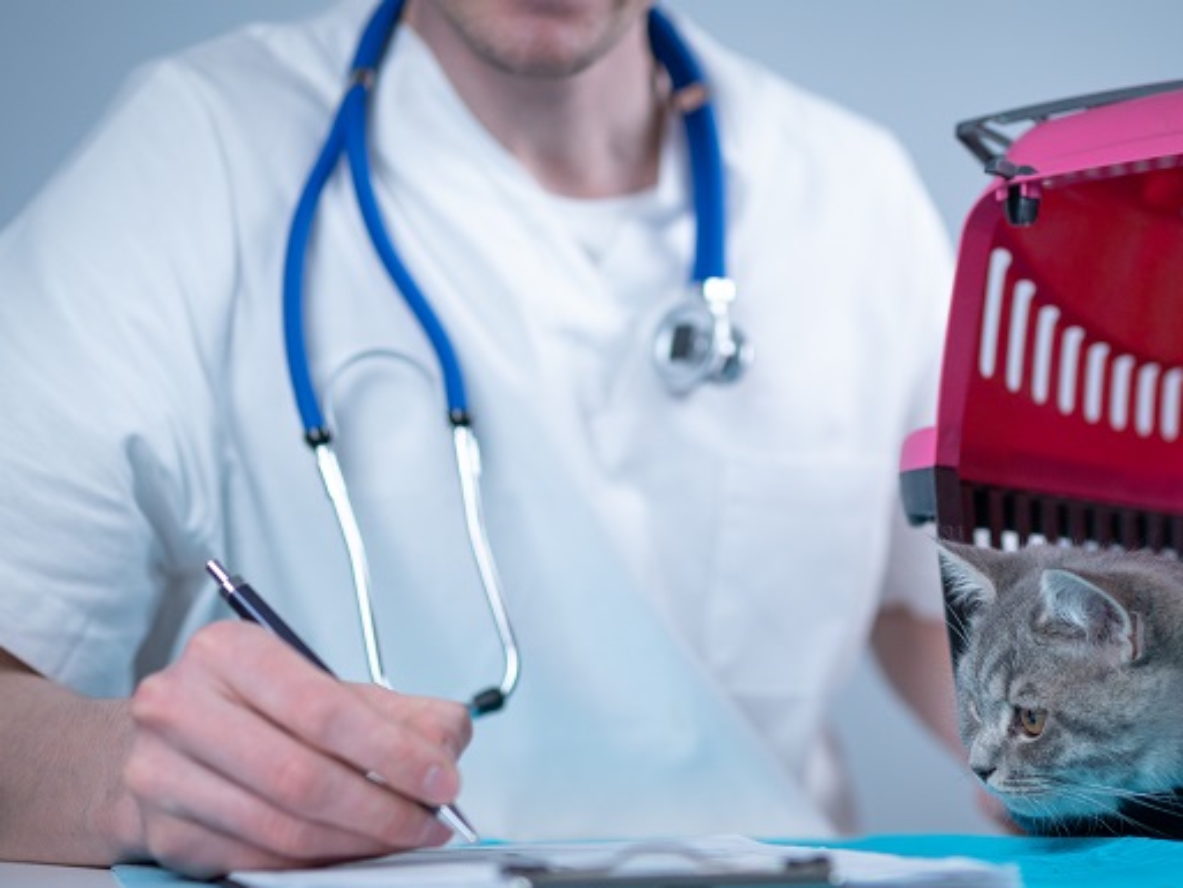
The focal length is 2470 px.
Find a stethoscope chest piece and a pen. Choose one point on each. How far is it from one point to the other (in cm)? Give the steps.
Stethoscope chest piece: pixel (702, 340), depth ≈ 124.7 cm
Pen: pixel (282, 630), depth ≈ 97.0 cm
Difference in the image plane ≈ 20.7 cm
Depth difference = 124.7 − 97.0 = 27.7 cm
Total distance = √(difference in the image plane² + depth difference²) = √(20.7² + 27.7²) = 34.6 cm
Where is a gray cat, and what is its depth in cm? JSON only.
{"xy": [1172, 660], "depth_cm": 92.8}
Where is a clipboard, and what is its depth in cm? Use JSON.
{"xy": [626, 877], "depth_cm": 74.9}
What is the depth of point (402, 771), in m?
0.841
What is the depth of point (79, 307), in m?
1.165
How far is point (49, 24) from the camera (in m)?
1.459
